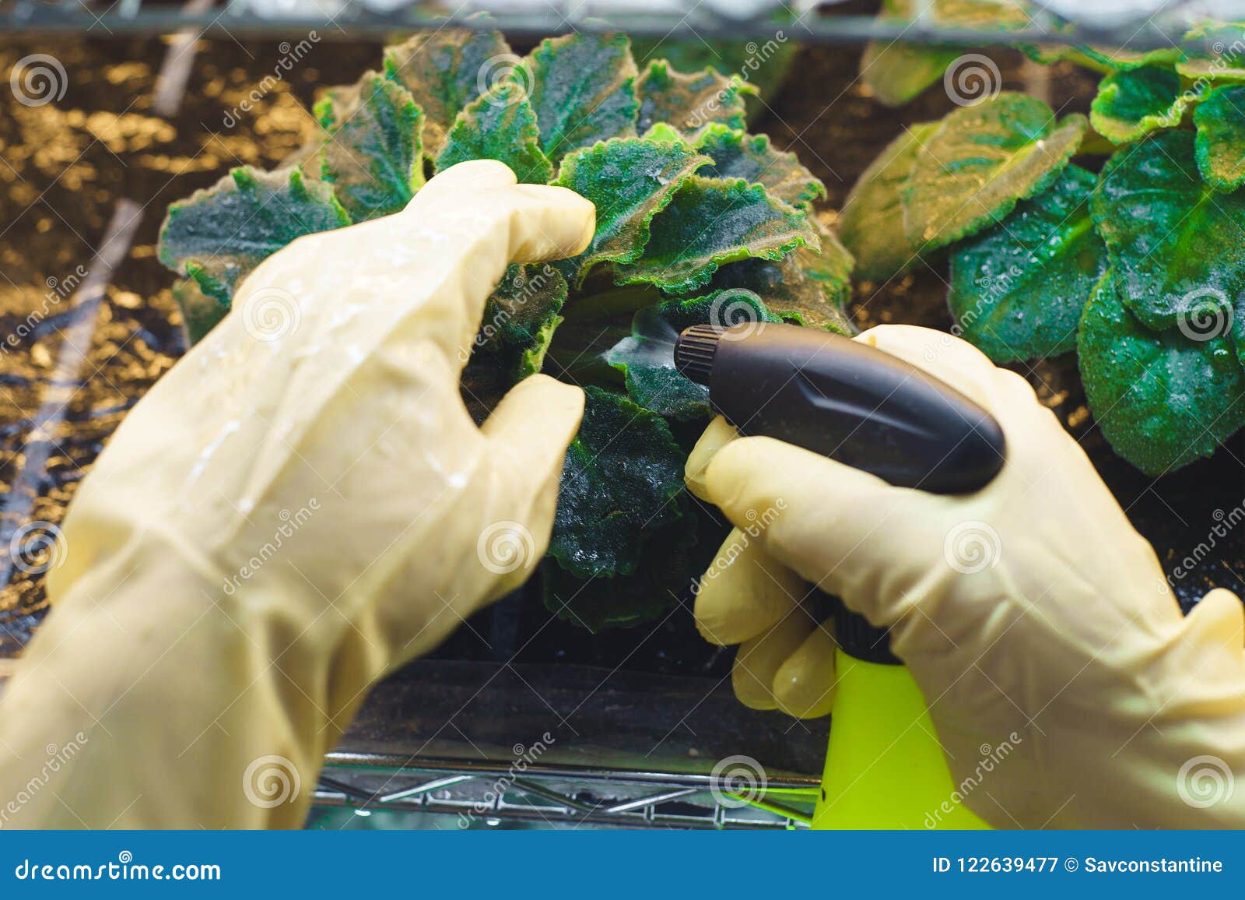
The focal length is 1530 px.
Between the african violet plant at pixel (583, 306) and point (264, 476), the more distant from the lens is the african violet plant at pixel (583, 306).
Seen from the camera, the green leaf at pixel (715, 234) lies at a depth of fifty-three centimetres.
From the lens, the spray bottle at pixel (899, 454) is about forty-four centimetres away.
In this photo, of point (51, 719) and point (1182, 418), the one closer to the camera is point (51, 719).
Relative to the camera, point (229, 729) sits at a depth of forty-two centimetres.
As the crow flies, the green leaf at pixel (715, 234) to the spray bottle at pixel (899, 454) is thirteen centimetres.
